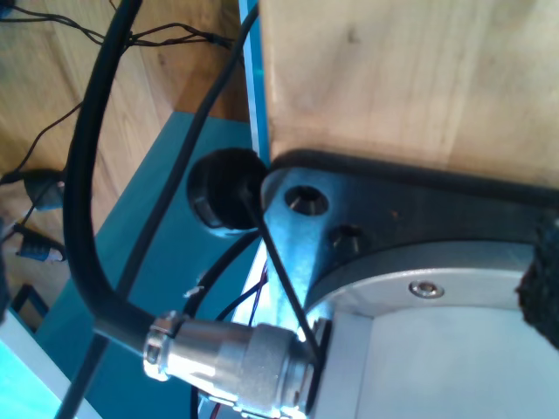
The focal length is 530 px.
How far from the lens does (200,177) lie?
0.14m

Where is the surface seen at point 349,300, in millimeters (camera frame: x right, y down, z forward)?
(20, 25, 150)

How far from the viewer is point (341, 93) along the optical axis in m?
0.11

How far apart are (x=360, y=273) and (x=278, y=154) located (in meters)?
0.04

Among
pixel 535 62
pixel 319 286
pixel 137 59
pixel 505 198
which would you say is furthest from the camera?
pixel 137 59

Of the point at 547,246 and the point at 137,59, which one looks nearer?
the point at 547,246

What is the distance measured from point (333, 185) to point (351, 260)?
0.03 meters

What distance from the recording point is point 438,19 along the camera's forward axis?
0.10 meters

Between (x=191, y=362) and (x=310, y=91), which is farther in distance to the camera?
(x=191, y=362)

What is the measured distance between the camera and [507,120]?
10.8 cm

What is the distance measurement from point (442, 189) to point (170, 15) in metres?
1.13

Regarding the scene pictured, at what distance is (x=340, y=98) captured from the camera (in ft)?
0.38

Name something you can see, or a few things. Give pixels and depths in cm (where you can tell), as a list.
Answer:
- thick black cable [87, 218]
- metal connector [236, 357]: 15.1 cm

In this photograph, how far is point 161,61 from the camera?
48.46 inches

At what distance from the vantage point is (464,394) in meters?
0.12

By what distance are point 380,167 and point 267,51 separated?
1.48 inches

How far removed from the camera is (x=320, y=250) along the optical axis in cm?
15.0

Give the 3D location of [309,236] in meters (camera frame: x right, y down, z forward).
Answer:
(0.009, 0.006, 0.146)
